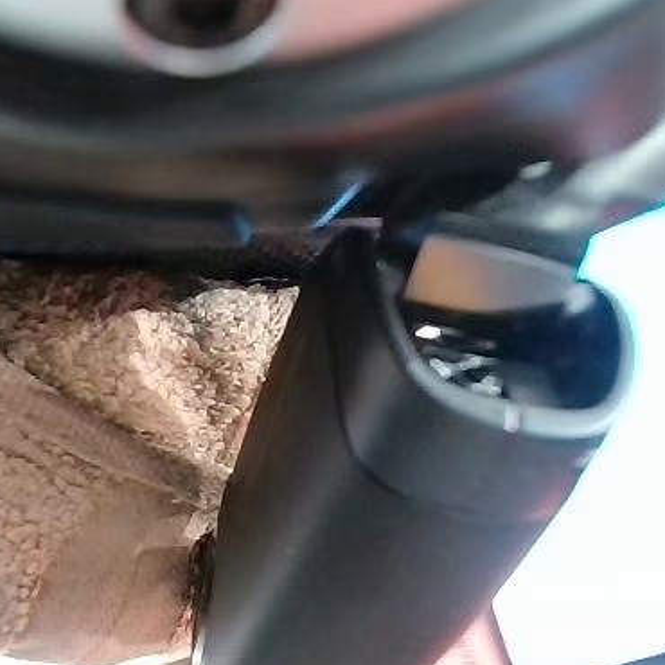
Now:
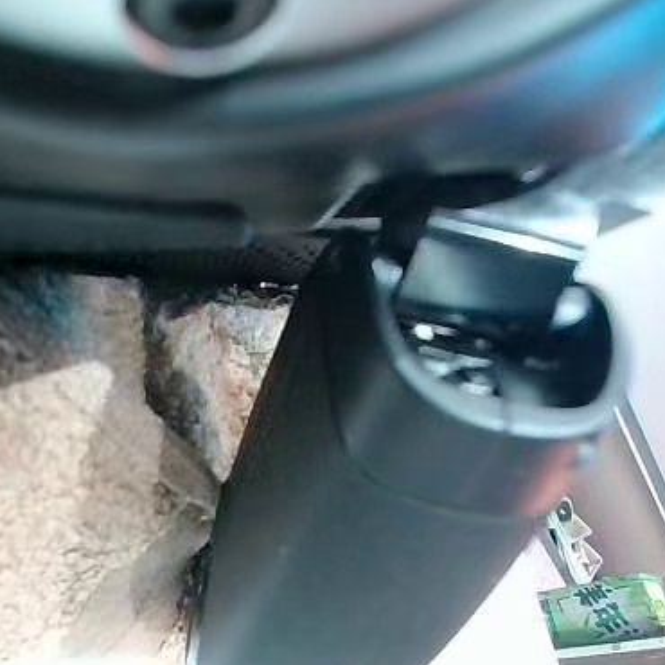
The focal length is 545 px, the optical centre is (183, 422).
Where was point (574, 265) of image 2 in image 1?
on the gripper
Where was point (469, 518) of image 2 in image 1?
on the gripper
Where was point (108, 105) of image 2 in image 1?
on the gripper
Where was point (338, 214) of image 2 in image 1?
on the gripper
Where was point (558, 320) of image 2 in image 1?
on the gripper
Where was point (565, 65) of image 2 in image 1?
on the gripper
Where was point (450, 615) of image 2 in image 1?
on the gripper
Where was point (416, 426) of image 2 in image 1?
on the gripper
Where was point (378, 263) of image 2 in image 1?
on the gripper
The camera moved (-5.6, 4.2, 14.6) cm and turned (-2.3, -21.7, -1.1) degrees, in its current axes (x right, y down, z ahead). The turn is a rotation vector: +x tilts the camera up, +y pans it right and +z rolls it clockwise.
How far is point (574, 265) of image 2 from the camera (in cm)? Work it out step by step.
In image 1: it moves with the camera, so can't triangulate
Depth by eye ≈ 5.5 cm
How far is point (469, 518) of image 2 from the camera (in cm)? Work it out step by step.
In image 1: it moves with the camera, so can't triangulate
Depth by eye ≈ 6.0 cm
